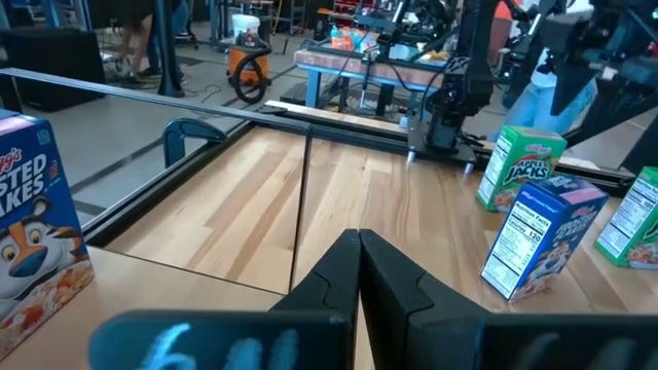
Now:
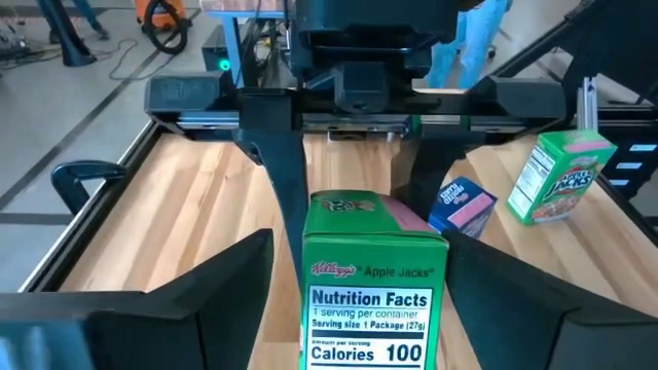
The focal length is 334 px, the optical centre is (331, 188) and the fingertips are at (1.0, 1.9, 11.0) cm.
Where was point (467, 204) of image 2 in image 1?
[577, 190]
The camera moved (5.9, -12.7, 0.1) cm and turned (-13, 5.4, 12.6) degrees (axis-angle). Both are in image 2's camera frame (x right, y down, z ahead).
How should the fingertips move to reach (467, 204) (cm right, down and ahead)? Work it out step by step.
Same point in image 1: (577, 190)
Lens distortion: small
Without the rotation = (577, 190) rotated by (13, -5.4, -12.6) degrees = (527, 66)
Disparity in y = 66 - 204 = -138 px
Pixels from centre = 66 - 188 = -122 px
Depth = (focal length × move down - pixels from centre × move ahead) / disparity = (334 × (-12.7) - (-122) × 0.1) / (-138) = (-4241.8 - (-12.2)) / (-138) = -4229.6 / (-138) = 30.6 cm
Right of the camera = (x - centre x) × depth / focal length = (467 - 331) × 30.6 / 334 = 12.5 cm
Down from the camera = (y - centre y) × depth / focal length = (204 - 188) × 30.6 / 334 = 1.5 cm
From the fingertips = (right, down, depth) - fingertips = (12.5, 1.5, 30.6) - (1.0, 1.9, 11.0) = (11.5, -0.4, 19.6) cm
Between the fingers? no
